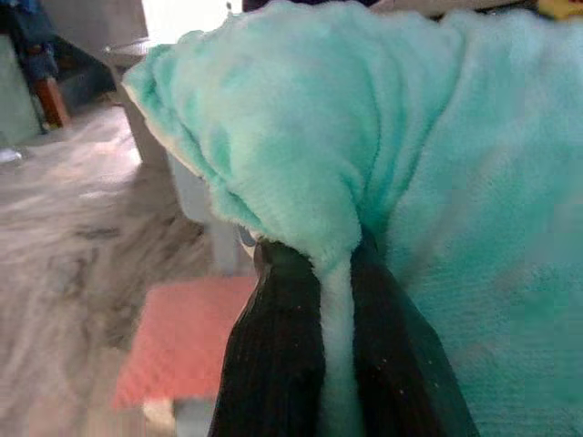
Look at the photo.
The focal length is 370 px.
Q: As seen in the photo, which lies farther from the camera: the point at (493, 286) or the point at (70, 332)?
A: the point at (70, 332)
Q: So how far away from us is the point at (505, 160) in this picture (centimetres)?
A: 9.7 centimeters
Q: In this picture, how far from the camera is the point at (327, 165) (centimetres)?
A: 7.9 centimeters
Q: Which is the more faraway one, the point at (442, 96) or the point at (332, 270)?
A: the point at (442, 96)
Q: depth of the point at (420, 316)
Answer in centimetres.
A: 6.5 centimeters
